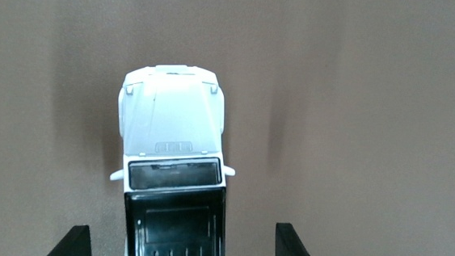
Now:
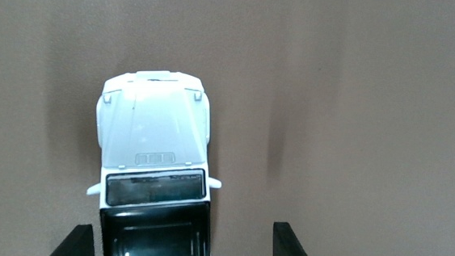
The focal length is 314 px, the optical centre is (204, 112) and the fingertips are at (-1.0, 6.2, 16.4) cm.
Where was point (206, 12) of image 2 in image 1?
[220, 10]
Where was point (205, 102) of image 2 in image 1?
[220, 95]
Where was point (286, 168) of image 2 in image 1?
[289, 159]
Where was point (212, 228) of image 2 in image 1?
[226, 213]
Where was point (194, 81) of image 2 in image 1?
[210, 75]
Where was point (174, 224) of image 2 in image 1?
[193, 208]
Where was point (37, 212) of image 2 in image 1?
[45, 206]
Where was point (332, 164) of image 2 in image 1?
[332, 155]
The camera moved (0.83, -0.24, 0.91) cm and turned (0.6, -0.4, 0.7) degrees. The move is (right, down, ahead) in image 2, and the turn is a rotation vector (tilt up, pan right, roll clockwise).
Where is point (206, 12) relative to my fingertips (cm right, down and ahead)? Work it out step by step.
Same point in image 1: (220, 10)
Lens distortion: small
With the camera's turn undone = (220, 10) rotated by (-0.6, 0.4, -0.7) degrees = (221, 13)
Parallax in x = 221 - 206 = 15 px
Pixels from centre = 221 - 204 = 17 px
Depth = (focal length × move right - pixels from centre × move ahead) / parallax = (314 × 0.83 - 17 × 0.91) / 15 = (260.62 - 15.47) / 15 = 245.15 / 15 = 16.3 cm
Right of the camera = (x - centre x) × depth / focal length = (206 - 204) × 16.3 / 314 = 0.1 cm
Down from the camera = (y - centre y) × depth / focal length = (12 - 112) × 16.3 / 314 = -5.2 cm
From the fingertips = (right, down, depth) - fingertips = (0.1, -5.2, 16.3) - (-1.0, 6.2, 16.4) = (1.1, -11.4, -0.1) cm
Between the fingers? no
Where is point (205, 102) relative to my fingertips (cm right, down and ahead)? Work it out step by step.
Same point in image 1: (220, 95)
Lens distortion: small
With the camera's turn undone = (220, 95) rotated by (-0.6, 0.4, -0.7) degrees = (222, 98)
Parallax in x = 222 - 205 = 17 px
Pixels from centre = 222 - 204 = 18 px
Depth = (focal length × move right - pixels from centre × move ahead) / parallax = (314 × 0.83 - 18 × 0.91) / 17 = (260.62 - 16.38) / 17 = 244.24 / 17 = 14.4 cm
Right of the camera = (x - centre x) × depth / focal length = (205 - 204) × 14.4 / 314 = 0.0 cm
Down from the camera = (y - centre y) × depth / focal length = (102 - 112) × 14.4 / 314 = -0.5 cm
From the fingertips = (right, down, depth) - fingertips = (0.0, -0.5, 14.4) - (-1.0, 6.2, 16.4) = (1.0, -6.7, -2.0) cm
Between the fingers? no
